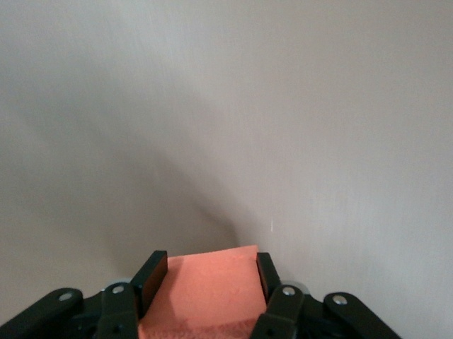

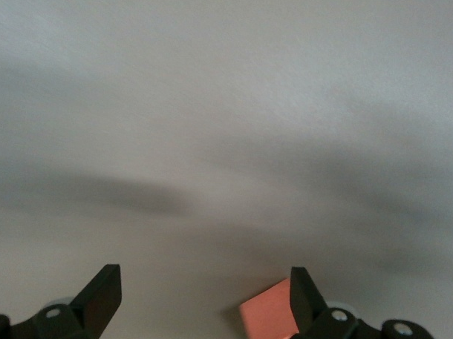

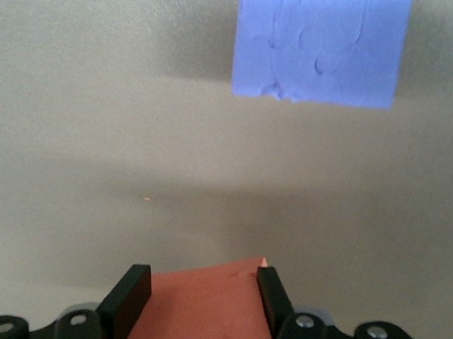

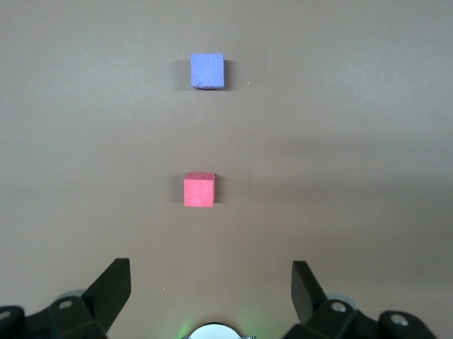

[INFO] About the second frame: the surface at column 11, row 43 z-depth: 213 millimetres
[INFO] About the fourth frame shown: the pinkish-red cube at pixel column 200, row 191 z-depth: 563 millimetres
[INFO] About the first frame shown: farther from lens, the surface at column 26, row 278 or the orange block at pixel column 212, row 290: the surface at column 26, row 278
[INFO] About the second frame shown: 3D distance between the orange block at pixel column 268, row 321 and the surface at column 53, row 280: 201 millimetres
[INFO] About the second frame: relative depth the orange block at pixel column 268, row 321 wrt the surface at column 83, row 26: 43 millimetres
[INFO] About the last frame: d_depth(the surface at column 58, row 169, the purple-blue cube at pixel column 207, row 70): 101 millimetres
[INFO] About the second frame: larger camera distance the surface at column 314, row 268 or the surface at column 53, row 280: the surface at column 314, row 268
